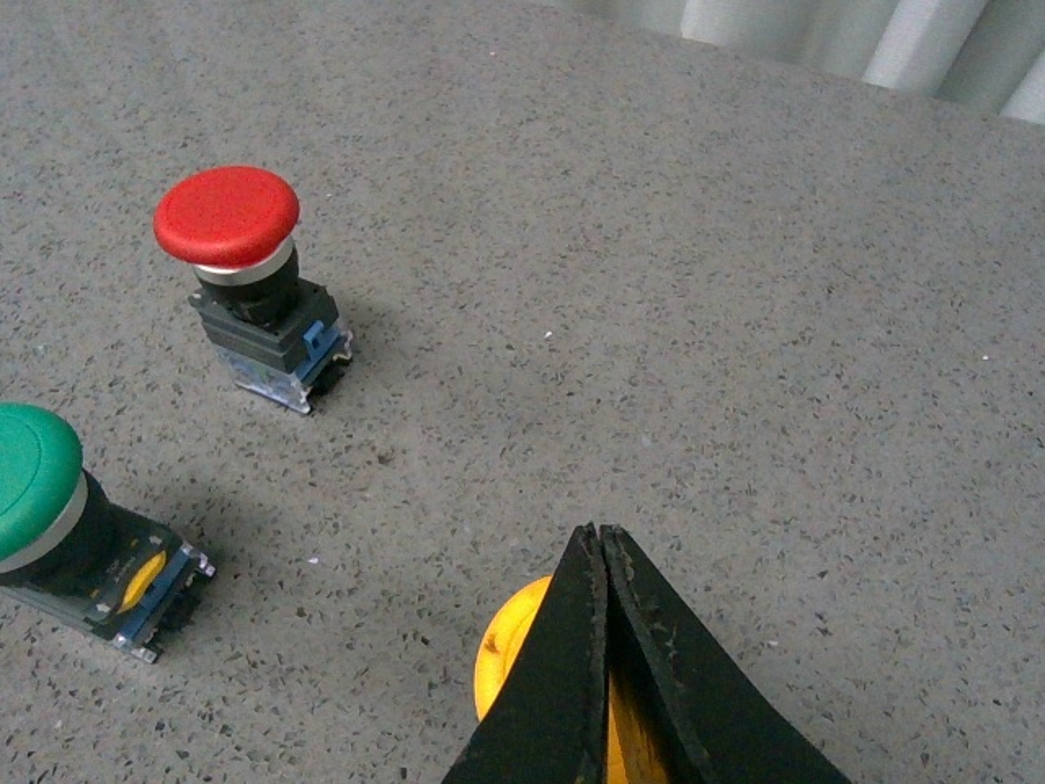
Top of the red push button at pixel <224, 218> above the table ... 7.7 cm
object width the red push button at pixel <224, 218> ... 3.9 cm
